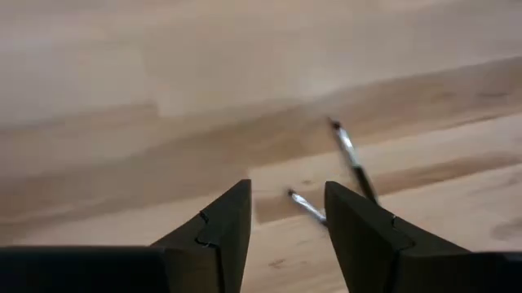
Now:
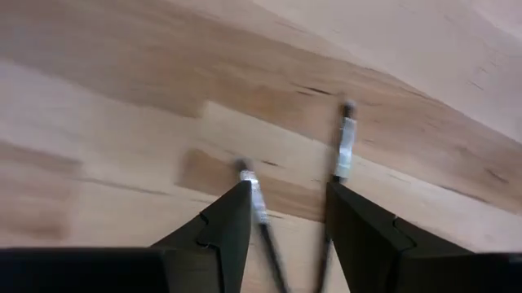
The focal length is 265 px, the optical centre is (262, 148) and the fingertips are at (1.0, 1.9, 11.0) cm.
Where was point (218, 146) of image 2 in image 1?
[270, 189]
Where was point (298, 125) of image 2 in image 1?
[311, 151]
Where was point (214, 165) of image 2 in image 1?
[274, 201]
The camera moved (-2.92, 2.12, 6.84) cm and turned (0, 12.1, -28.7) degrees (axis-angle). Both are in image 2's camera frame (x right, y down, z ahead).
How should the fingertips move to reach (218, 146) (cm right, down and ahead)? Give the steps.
Match in image 1: (270, 189)
Lens distortion: small
With the camera's turn undone = (270, 189) rotated by (0, -12.1, 28.7) degrees = (194, 175)
Shift in y = 175 − 146 = 29 px
Pixels from centre = 175 − 148 = 27 px
Depth = (focal length × move down − pixels from centre × move ahead) ÷ shift = (265 × 2.12 − 27 × 6.84) ÷ 29 = (561.8 − 184.68) ÷ 29 = 377.12 ÷ 29 = 13.0 cm
Right of the camera = (x − centre x) × depth ÷ focal length = (218 − 262) × 13.0 ÷ 265 = -2.2 cm
Down from the camera = (y − centre y) × depth ÷ focal length = (146 − 148) × 13.0 ÷ 265 = -0.1 cm
From the fingertips = (right, down, depth) − fingertips = (-2.2, -0.1, 13.0) − (1.0, 1.9, 11.0) = (-3.2, -2.0, 2.0) cm
Between the fingers? no
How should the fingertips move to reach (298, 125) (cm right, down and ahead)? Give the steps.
Match in image 1: (311, 151)
Lens distortion: small
With the camera's turn undone = (311, 151) rotated by (0, -12.1, 28.7) degrees = (249, 160)
Shift in x = 249 − 298 = -49 px
Pixels from centre = 249 − 262 = -13 px
Depth = (focal length × move right − pixels from centre × move ahead) ÷ shift = (265 × (-2.92) − (-13) × 6.84) ÷ (-49) = (-773.8 − (-88.92)) ÷ (-49) = -684.88 ÷ (-49) = 14.0 cm
Right of the camera = (x − centre x) × depth ÷ focal length = (298 − 262) × 14.0 ÷ 265 = 1.9 cm
Down from the camera = (y − centre y) × depth ÷ focal length = (125 − 148) × 14.0 ÷ 265 = -1.2 cm
From the fingertips = (right, down, depth) − fingertips = (1.9, -1.2, 14.0) − (1.0, 1.9, 11.0) = (0.9, -3.1, 3.0) cm
Between the fingers? no
